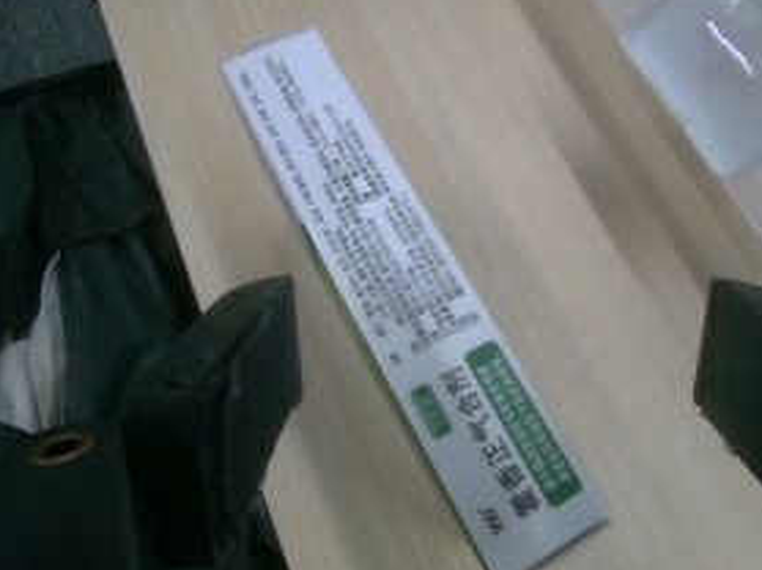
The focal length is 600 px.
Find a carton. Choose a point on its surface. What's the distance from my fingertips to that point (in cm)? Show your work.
Where the fingertips would meet: at (490, 305), depth: about 11.2 cm
Carton: at (412, 283), depth: about 13.2 cm
Forward = object depth - fingertip depth = 13.2 - 11.2 = 2.0 cm
Right of the fingertips: about -1.6 cm
Down from the fingertips: about -0.4 cm
Distance = sqrt(forward^2 + right^2 + down^2) = sqrt(2.0^2 + (-1.6)^2 + (-0.4)^2) = 2.6 cm
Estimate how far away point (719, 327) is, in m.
0.10
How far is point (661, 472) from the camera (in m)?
0.21
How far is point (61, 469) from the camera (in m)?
0.06
